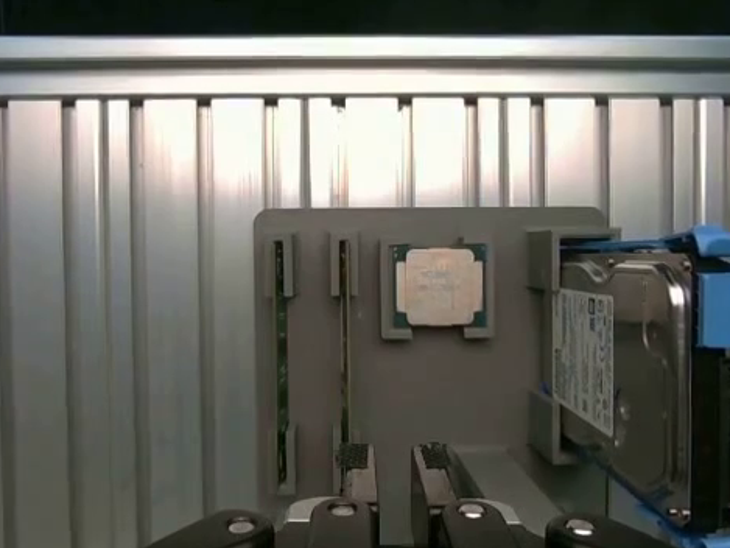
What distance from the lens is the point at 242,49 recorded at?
35.8cm

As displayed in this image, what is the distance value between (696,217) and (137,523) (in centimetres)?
38.5

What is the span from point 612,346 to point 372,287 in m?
0.14

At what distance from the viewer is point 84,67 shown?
35.5 cm

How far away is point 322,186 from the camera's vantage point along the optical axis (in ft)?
1.19

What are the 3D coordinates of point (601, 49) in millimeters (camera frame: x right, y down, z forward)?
(142, -136, 368)

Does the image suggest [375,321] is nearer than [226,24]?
Yes

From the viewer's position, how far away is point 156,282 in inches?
14.17

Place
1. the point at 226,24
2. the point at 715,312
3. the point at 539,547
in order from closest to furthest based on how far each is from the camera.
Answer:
the point at 539,547 → the point at 715,312 → the point at 226,24

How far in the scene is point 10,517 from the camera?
0.36 metres

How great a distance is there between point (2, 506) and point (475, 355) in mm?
295

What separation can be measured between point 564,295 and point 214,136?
21.8 centimetres

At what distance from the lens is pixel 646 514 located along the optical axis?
0.820ft

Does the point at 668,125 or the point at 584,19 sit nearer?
the point at 668,125

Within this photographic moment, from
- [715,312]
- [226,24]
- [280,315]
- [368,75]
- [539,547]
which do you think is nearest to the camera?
[539,547]

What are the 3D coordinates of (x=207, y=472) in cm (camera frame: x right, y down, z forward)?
(-9.4, 11.8, 36.3)

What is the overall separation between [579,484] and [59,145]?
369 mm

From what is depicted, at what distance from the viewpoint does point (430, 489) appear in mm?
120

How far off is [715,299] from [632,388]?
0.06m

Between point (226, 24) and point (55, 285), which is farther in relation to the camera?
point (226, 24)

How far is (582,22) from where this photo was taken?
1.19m

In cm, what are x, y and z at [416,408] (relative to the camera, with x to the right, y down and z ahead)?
(3.0, 7.9, 36.1)

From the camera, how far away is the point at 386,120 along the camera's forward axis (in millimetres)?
365
